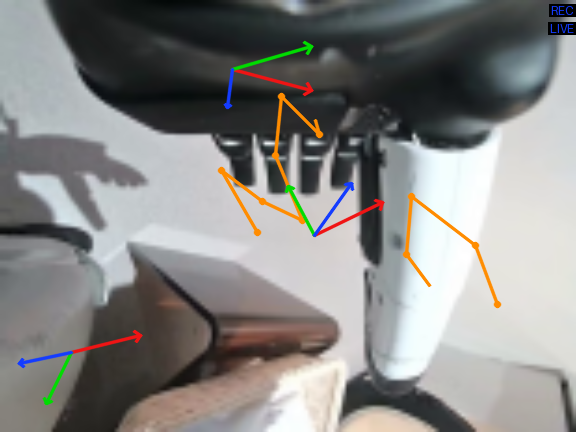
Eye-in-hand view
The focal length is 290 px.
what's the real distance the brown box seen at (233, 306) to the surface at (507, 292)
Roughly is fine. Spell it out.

sixty-one inches

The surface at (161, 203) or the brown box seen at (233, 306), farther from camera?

the surface at (161, 203)

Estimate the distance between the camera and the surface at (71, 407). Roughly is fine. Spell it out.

twenty inches

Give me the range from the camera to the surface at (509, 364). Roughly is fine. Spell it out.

forty-eight inches

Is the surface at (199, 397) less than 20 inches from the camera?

yes

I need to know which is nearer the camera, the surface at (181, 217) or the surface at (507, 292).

the surface at (181, 217)

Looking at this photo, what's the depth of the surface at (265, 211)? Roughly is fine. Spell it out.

thirty inches

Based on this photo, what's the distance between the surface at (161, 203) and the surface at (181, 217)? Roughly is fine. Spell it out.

two inches

